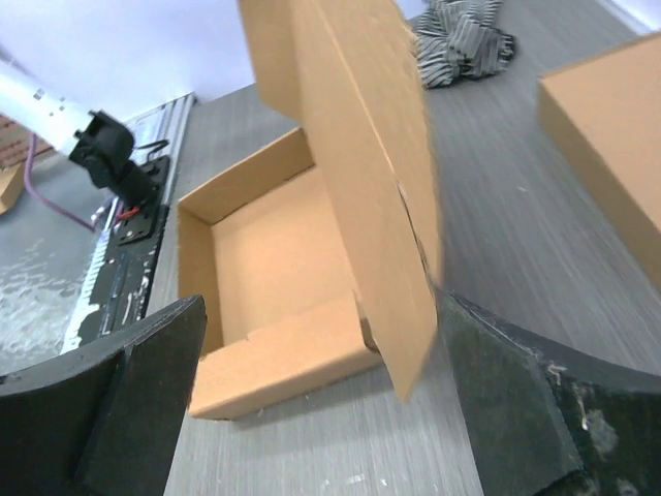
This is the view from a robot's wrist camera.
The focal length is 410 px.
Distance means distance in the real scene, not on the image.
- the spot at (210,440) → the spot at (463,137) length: 45.9 cm
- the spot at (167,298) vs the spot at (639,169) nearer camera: the spot at (639,169)
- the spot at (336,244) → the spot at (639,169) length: 28.7 cm
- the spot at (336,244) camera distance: 45.9 cm
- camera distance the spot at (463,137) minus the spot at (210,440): 11.3 cm
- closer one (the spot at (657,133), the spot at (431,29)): the spot at (657,133)
